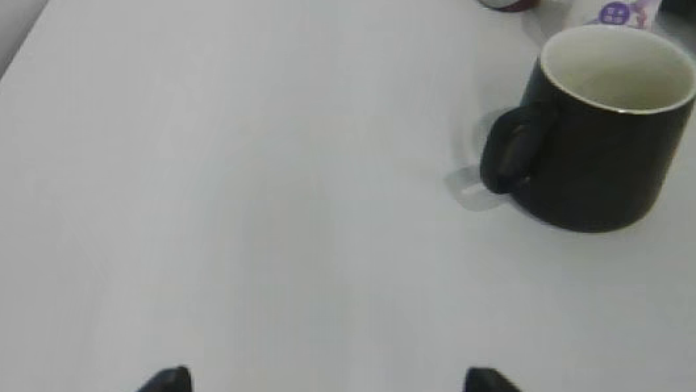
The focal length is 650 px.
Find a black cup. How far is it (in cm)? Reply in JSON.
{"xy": [582, 154], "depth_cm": 34.2}
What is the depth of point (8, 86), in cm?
48.2
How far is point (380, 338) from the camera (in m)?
0.329
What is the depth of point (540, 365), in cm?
31.7
